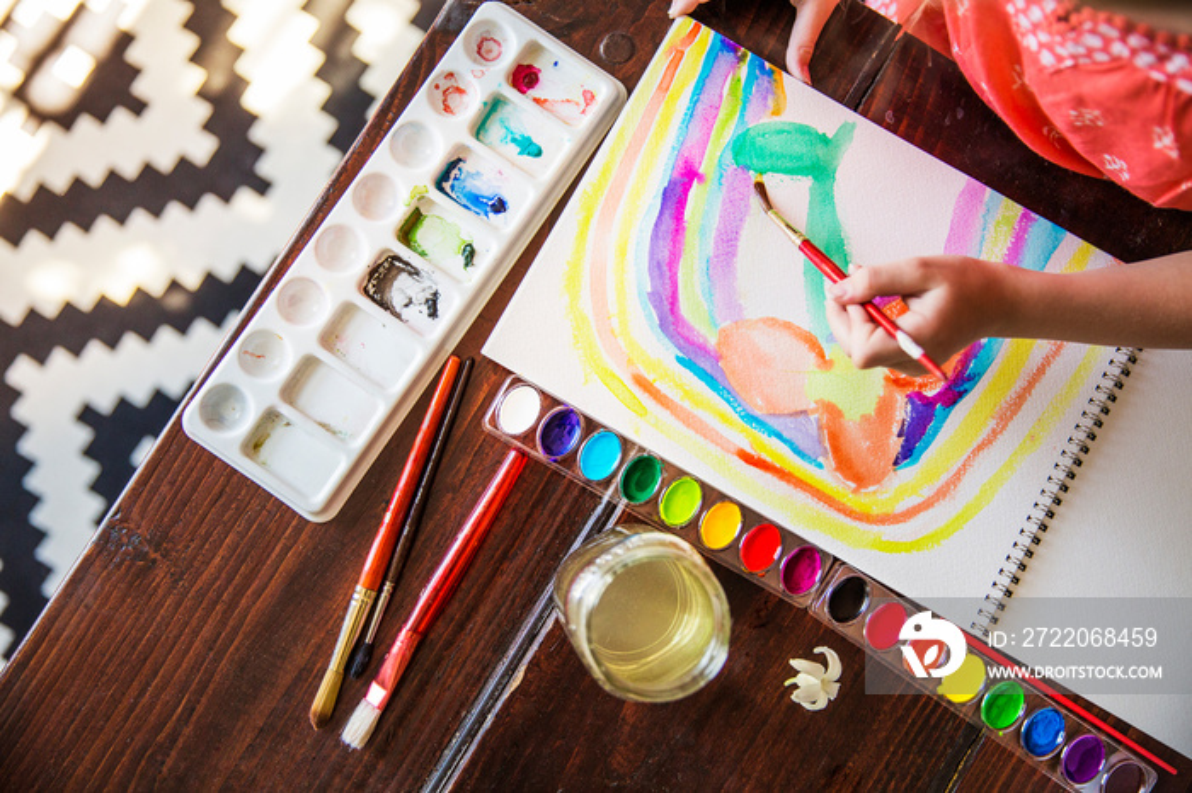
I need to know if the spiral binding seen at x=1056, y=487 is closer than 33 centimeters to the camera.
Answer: no
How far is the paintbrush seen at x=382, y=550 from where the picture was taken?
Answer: Roughly 45.3 centimeters from the viewpoint.
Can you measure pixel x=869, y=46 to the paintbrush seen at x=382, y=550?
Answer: Roughly 36.8 centimeters.
